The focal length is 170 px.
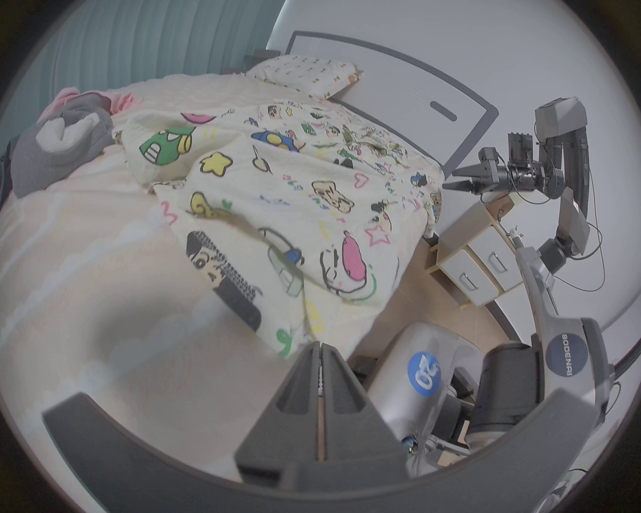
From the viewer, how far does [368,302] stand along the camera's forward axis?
0.108 meters

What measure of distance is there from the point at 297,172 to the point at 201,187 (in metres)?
0.099

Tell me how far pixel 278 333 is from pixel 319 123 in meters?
0.450

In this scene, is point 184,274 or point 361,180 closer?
point 184,274

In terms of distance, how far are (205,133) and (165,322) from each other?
0.132 metres

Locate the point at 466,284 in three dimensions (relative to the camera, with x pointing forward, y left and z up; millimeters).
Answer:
(732, -768, -145)

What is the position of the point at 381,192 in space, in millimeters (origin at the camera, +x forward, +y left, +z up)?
(215, -83, 84)

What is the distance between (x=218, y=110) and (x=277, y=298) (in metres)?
0.325

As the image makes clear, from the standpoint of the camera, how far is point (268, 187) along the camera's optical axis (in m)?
0.124

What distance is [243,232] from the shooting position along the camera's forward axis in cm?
10.3

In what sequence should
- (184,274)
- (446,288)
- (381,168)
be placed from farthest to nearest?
(446,288) > (381,168) > (184,274)

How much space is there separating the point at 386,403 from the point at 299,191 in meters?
0.355

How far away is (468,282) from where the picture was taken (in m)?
0.720

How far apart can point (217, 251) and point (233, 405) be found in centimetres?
8.3

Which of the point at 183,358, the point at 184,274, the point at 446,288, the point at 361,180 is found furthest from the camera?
the point at 446,288

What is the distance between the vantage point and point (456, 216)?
0.867 meters

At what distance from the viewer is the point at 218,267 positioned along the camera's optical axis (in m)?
0.090

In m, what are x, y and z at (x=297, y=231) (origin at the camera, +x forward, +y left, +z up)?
(0.102, 0.013, 0.014)

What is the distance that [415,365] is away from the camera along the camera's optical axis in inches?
11.37

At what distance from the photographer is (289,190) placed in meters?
0.133

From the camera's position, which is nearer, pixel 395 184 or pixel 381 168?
pixel 395 184

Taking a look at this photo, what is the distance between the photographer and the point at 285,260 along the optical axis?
104 mm
